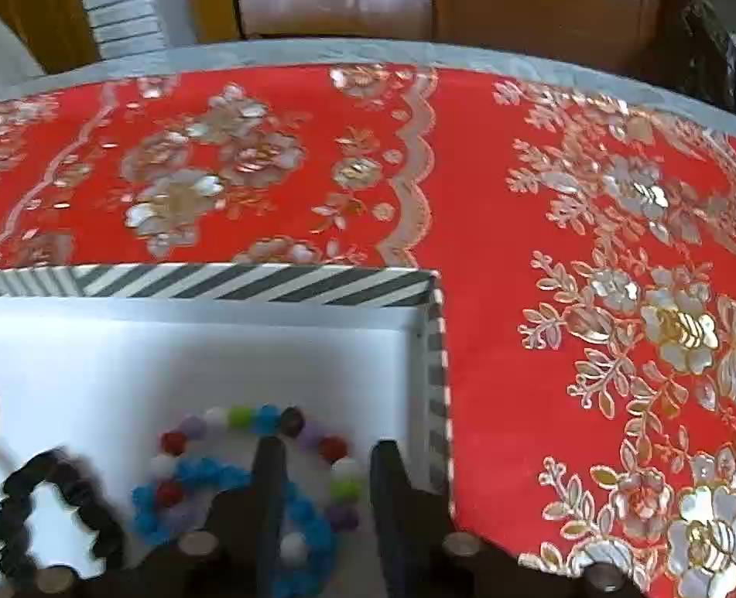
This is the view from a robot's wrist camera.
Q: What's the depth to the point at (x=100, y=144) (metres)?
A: 0.303 metres from the camera.
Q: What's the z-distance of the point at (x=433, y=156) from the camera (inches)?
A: 10.7 inches.
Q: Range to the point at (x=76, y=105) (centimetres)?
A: Depth: 34.7 centimetres.
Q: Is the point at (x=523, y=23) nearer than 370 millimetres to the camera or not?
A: no
